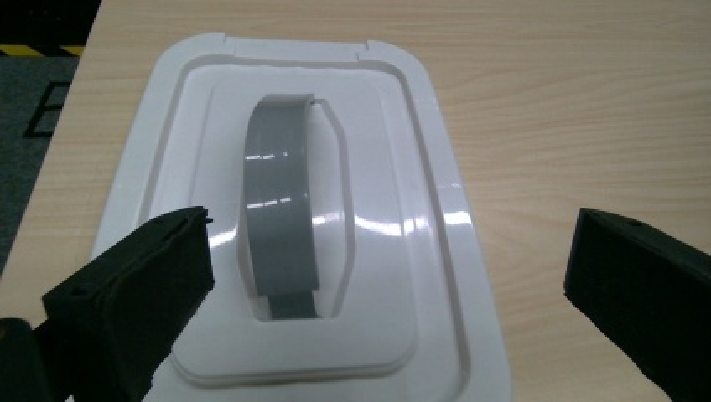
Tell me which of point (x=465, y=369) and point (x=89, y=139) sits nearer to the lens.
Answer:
point (x=465, y=369)
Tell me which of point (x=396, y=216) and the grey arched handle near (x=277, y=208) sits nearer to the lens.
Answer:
the grey arched handle near (x=277, y=208)
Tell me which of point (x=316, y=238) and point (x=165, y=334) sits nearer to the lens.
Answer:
point (x=165, y=334)
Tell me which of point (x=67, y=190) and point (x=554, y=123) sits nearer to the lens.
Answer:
point (x=67, y=190)
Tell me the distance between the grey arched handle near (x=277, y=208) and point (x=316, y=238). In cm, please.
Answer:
4.6 centimeters
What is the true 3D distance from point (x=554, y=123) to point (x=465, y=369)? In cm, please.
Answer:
17.5 centimeters
